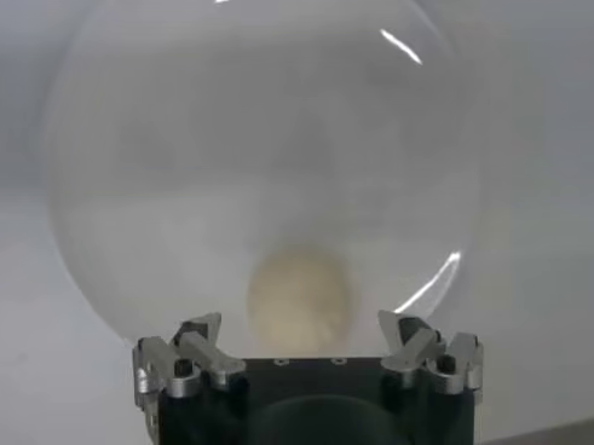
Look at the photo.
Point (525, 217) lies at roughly 342 mm from the camera.
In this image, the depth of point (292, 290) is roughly 306 mm.
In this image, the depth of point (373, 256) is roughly 313 mm.
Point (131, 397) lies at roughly 290 mm from the camera.
